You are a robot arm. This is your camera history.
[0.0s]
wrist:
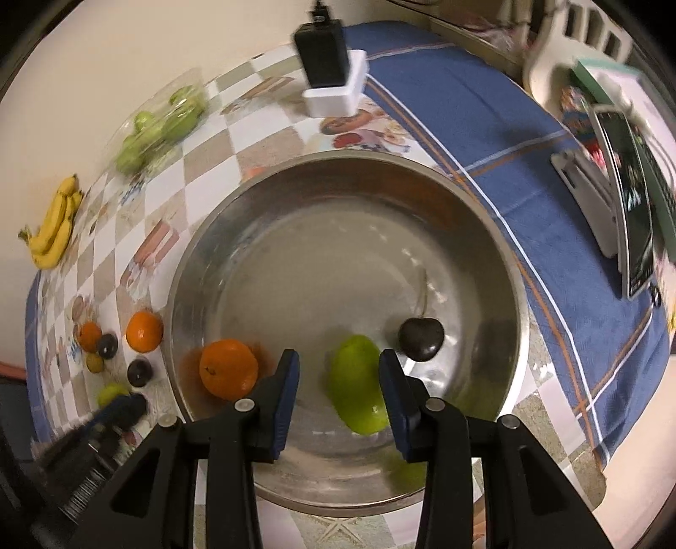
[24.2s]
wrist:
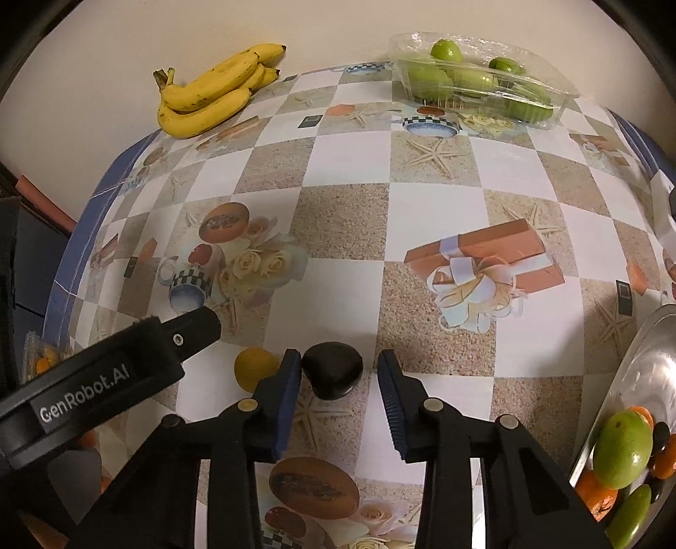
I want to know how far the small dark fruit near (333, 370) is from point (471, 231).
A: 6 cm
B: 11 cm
B: 11 cm
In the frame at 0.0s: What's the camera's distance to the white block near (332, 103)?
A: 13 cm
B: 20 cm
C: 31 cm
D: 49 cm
B: 20 cm
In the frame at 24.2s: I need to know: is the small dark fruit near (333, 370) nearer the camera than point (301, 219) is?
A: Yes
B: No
A: Yes
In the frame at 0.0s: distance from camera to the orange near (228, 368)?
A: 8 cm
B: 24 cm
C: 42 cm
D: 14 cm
D: 14 cm
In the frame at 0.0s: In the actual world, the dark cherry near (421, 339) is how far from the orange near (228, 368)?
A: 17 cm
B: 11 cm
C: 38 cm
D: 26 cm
B: 11 cm
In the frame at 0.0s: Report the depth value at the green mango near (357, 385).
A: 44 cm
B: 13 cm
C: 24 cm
B: 13 cm
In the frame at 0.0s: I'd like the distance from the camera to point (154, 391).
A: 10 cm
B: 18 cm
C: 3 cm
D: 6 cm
B: 18 cm
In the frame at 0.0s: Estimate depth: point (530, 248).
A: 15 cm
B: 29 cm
A: 15 cm
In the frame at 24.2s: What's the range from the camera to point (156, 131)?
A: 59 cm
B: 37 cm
B: 37 cm
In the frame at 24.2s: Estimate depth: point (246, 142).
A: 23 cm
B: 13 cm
A: 23 cm
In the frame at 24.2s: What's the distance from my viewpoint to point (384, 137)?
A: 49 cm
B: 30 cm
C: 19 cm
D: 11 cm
C: 19 cm
